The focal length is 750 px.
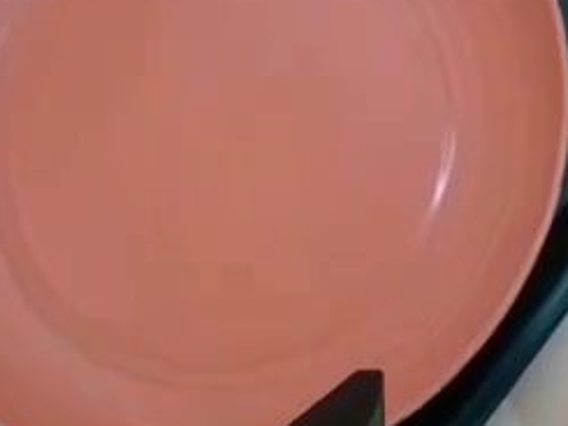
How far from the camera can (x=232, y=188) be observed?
0.291 metres

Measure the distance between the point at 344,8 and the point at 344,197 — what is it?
0.240 feet

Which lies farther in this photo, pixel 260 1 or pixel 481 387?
pixel 260 1

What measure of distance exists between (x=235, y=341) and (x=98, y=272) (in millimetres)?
60

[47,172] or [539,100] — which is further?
[47,172]

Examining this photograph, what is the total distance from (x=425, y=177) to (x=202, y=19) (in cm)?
10.9

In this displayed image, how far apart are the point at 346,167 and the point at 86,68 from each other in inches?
4.42

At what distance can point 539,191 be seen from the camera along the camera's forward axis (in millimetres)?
238

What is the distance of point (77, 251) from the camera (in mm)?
299

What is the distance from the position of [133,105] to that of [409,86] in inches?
4.26

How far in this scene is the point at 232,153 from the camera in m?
0.294

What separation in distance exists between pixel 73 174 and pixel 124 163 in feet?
0.066

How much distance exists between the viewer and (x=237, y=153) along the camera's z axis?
0.963ft

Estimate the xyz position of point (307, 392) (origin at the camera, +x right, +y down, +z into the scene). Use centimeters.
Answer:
(0.9, 6.2, 25.8)

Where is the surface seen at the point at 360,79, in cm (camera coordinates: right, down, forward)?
(3.0, -4.9, 28.4)

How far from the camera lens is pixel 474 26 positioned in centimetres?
26.6

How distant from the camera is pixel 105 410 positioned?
272 millimetres

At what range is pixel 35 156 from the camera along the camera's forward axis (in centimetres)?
31.1

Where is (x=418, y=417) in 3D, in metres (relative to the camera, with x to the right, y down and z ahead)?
(0.046, 0.070, 0.247)

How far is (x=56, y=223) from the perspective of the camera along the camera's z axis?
30.3 cm
